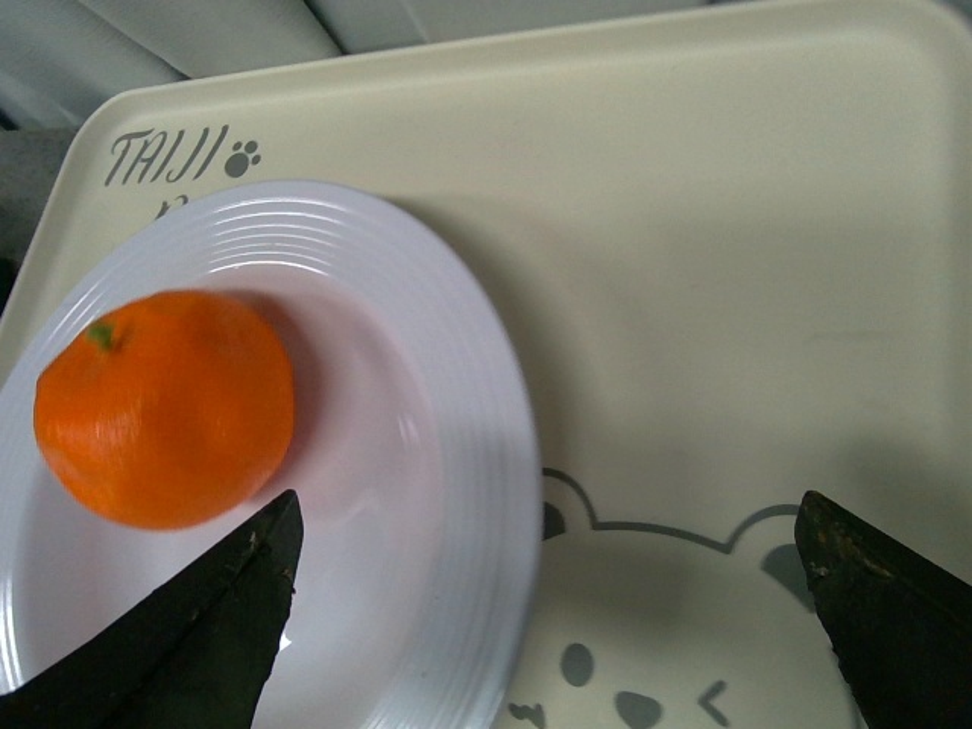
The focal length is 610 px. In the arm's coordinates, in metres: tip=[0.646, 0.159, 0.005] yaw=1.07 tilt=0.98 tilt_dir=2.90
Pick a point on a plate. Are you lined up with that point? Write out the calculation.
Plate: pixel (413, 463)
Spot straight below the gripper: (612, 556)
Gap right in the picture ≈ -0.061 m
Gap up in the picture ≈ 0.030 m
Picture right, in the arm's axes = (cos(yaw), sin(yaw)) = (cos(1.07), sin(1.07)) = (0.480, 0.877)
Picture up, in the arm's axes = (-sin(yaw), cos(yaw)) = (-0.877, 0.480)
Move = gap right × picture right + gap up × picture up = -0.061 × (0.480, 0.877) + 0.030 × (-0.877, 0.480) = (-0.056, -0.039) m
Goal = tip + move = (0.646, 0.159) + (-0.056, -0.039) = (0.590, 0.120) m
Length of the move = √((-0.056)² + (-0.039)²) = 0.068 m
Lined up (within 0.02 m)? 0.068 ≥ 0.02, so no
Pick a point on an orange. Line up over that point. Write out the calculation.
Orange: pixel (163, 410)
Spot straight below the gripper: (612, 556)
Gap right in the picture ≈ -0.106 m
Gap up in the picture ≈ 0.033 m
Picture right, in the arm's axes = (cos(yaw), sin(yaw)) = (cos(1.07), sin(1.07)) = (0.480, 0.877)
Picture up, in the arm's axes = (-sin(yaw), cos(yaw)) = (-0.877, 0.480)
Move = gap right × picture right + gap up × picture up = -0.106 × (0.480, 0.877) + 0.033 × (-0.877, 0.480) = (-0.080, -0.077) m
Goal = tip + move = (0.646, 0.159) + (-0.080, -0.077) = (0.566, 0.082) m
Length of the move = √((-0.080)² + (-0.077)²) = 0.111 m
Already lined up (within 0.02 m)? 0.111 ≥ 0.02, so no
